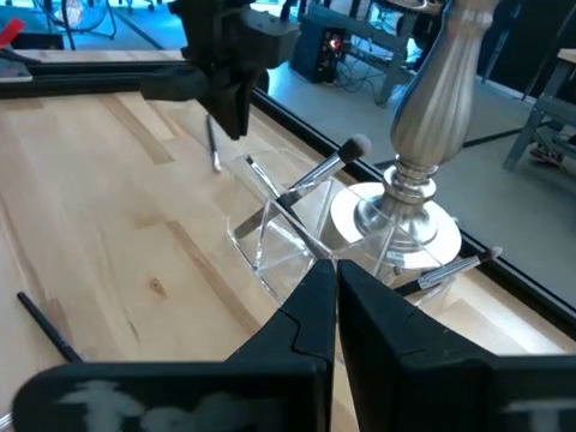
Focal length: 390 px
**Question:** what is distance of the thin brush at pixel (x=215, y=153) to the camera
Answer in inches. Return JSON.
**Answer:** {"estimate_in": 18.7}

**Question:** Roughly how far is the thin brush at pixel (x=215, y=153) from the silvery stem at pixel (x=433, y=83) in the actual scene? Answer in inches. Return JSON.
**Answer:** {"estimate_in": 10.9}

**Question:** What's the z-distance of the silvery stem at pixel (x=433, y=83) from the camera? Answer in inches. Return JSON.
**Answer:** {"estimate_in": 10.8}

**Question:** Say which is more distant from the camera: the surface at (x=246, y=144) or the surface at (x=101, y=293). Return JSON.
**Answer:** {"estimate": "surface at (x=246, y=144)"}

